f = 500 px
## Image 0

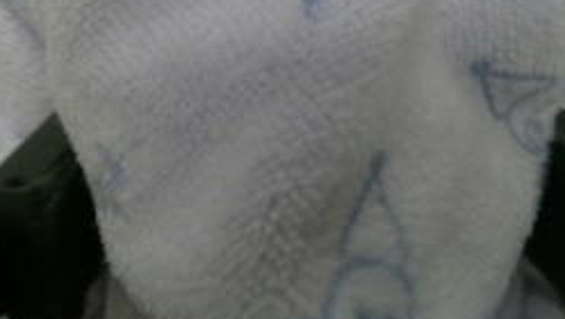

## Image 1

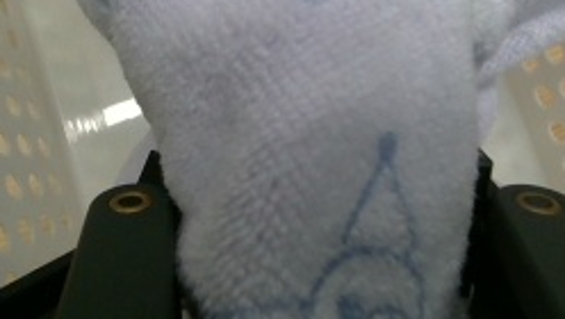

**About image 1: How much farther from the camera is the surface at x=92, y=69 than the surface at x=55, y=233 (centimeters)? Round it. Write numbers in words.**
Three centimetres

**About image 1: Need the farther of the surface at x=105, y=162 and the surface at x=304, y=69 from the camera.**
The surface at x=105, y=162

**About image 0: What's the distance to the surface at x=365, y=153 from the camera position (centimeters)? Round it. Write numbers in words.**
Six centimetres

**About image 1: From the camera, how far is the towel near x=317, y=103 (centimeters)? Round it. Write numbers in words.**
Six centimetres

